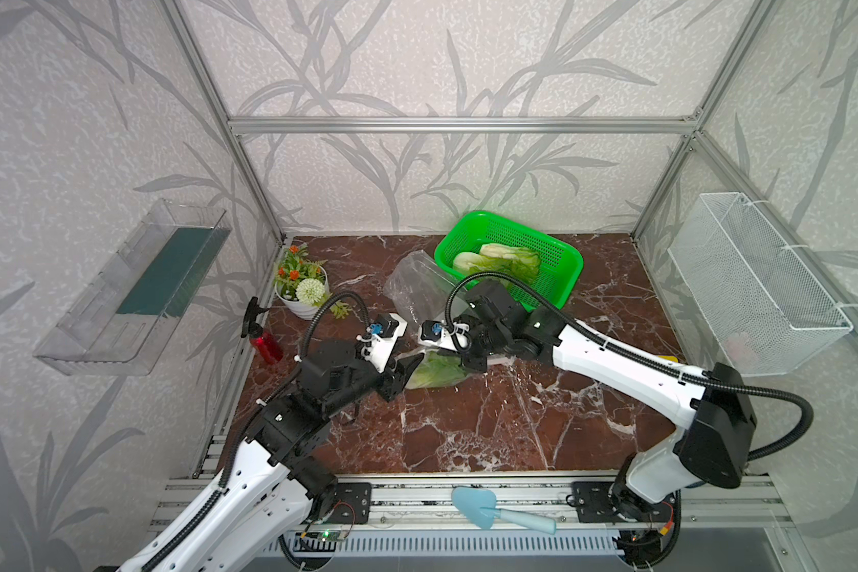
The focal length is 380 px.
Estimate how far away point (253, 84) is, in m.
0.895
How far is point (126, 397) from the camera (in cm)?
68.4
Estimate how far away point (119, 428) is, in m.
0.668
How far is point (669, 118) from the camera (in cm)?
95.9
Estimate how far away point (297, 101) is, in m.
0.931
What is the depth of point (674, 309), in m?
1.092
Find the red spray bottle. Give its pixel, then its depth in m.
(270, 351), 0.916 m
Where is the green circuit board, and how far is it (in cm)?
(323, 535), 71.7 cm
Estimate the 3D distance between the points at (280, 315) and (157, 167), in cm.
45.5
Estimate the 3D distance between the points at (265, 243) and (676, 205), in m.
1.253
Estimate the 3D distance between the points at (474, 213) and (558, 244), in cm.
28.0
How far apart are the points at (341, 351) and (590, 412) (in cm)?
62.7
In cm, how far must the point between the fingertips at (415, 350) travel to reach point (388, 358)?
10.5
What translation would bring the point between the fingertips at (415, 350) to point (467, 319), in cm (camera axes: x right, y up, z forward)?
9.7, 5.9, -0.2
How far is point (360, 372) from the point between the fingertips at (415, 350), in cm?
13.4
